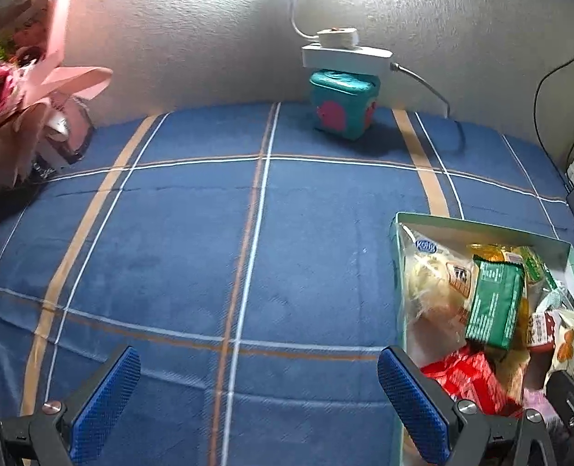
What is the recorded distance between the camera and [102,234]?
293 millimetres

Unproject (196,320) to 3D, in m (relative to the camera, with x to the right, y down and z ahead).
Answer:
(-0.079, 0.076, 0.229)

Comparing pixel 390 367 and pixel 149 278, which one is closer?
pixel 390 367

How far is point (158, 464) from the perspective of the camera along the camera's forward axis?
5.90 inches

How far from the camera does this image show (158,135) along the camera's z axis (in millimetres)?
410

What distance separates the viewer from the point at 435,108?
42.0 centimetres

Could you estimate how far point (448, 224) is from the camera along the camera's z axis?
0.835ft

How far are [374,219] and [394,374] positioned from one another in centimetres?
21.5

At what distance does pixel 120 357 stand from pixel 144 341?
0.158m

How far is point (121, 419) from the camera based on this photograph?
0.170m

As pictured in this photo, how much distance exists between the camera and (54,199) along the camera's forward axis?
1.131 feet

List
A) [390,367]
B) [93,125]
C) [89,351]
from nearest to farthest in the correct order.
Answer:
[390,367] → [89,351] → [93,125]

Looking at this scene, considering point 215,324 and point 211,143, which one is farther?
point 211,143

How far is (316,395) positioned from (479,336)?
5.29 inches

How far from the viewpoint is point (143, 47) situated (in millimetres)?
346

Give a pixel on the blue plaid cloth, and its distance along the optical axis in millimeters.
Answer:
(175, 245), 277 millimeters

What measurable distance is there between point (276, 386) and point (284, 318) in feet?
0.188

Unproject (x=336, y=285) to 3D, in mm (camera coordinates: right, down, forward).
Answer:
(45, 46, 246)
